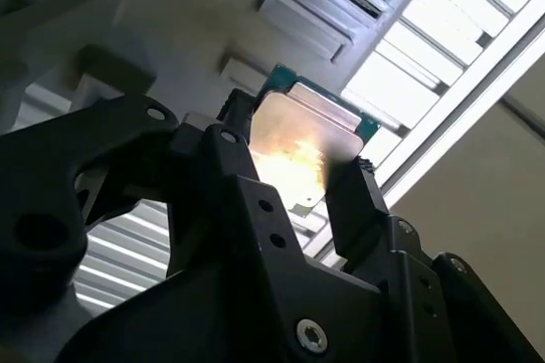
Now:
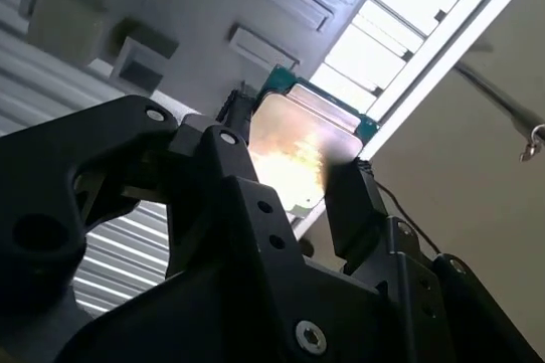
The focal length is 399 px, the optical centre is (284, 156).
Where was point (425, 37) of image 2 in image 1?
[465, 67]
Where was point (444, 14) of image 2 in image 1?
[491, 39]
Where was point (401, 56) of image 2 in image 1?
[433, 89]
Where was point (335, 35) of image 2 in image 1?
[353, 65]
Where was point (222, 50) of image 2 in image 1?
[212, 82]
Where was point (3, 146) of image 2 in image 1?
on the gripper
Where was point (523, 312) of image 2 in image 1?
[532, 325]
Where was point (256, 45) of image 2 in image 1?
[254, 79]
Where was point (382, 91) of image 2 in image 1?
[409, 130]
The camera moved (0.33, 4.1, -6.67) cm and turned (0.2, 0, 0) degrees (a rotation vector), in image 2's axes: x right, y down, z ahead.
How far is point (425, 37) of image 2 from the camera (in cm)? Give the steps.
In image 1: (465, 67)
Lens distortion: small
With the camera's turn undone = (465, 67) rotated by (-0.2, 0, 0) degrees = (465, 68)
Shift in x = 465 - 425 = 40 px
Pixels from centre = 465 - 284 = 181 px
Depth = (focal length * move right - pixels from centre * move ahead) / shift = (399 * 0.33 - 181 * (-6.67)) / 40 = (131.67 - (-1207.27)) / 40 = 1338.94 / 40 = 33.5 cm
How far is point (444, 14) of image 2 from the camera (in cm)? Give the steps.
In image 1: (491, 39)
Lens distortion: small
With the camera's turn undone = (491, 39) rotated by (-0.2, 0, 0) degrees = (491, 41)
Shift in x = 491 - 444 = 47 px
Pixels from centre = 491 - 284 = 207 px
Depth = (focal length * move right - pixels from centre * move ahead) / shift = (399 * 0.33 - 207 * (-6.67)) / 47 = (131.67 - (-1380.69)) / 47 = 1512.36 / 47 = 32.2 cm
